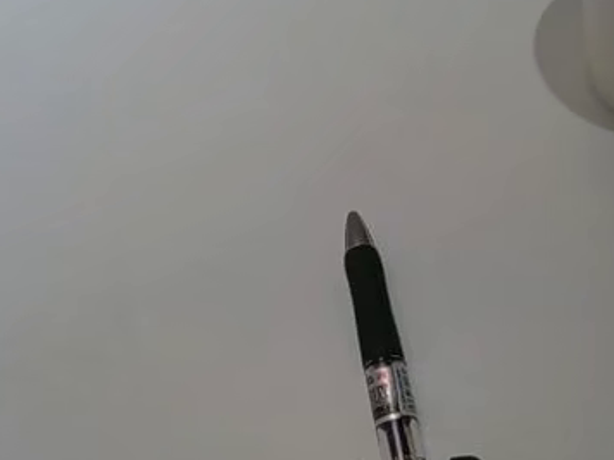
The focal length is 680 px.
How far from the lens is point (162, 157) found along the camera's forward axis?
242mm

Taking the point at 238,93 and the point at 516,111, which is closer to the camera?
the point at 516,111

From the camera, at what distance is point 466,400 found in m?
0.171

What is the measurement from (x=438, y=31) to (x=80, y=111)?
0.136m

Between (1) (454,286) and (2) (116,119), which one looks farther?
(2) (116,119)

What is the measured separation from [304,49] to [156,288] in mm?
104

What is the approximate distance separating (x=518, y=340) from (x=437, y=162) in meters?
0.063

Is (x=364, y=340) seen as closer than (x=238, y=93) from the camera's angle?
Yes

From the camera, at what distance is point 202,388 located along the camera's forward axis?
19.3 cm

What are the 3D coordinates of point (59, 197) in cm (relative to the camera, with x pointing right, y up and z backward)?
(-8.4, 1.1, -24.5)

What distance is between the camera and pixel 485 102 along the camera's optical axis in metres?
0.218

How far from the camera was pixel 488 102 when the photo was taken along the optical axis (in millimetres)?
218

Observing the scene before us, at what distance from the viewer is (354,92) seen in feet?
0.770

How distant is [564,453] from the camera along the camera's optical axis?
0.522ft

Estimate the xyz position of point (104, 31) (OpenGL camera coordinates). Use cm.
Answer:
(-8.2, 8.1, -29.4)

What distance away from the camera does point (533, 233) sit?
0.187 metres

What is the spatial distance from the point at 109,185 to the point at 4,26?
119mm
